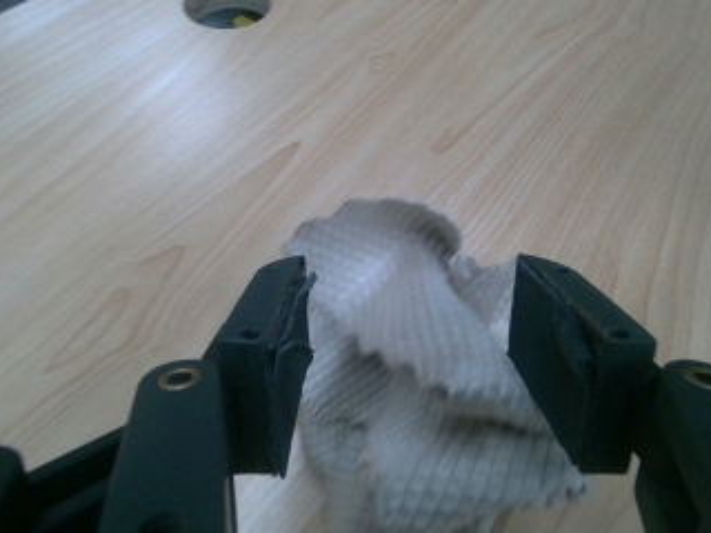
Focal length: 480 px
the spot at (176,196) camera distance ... 200 mm
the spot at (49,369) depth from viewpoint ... 159 mm
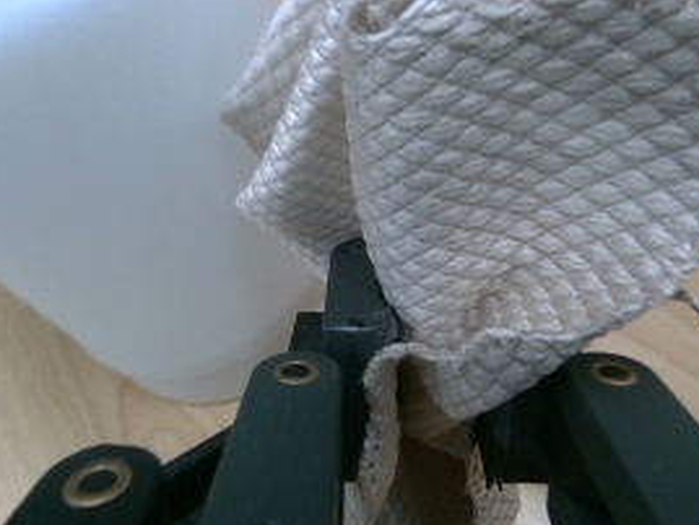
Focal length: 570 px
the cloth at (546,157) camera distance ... 59 mm
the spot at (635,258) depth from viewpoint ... 62 mm
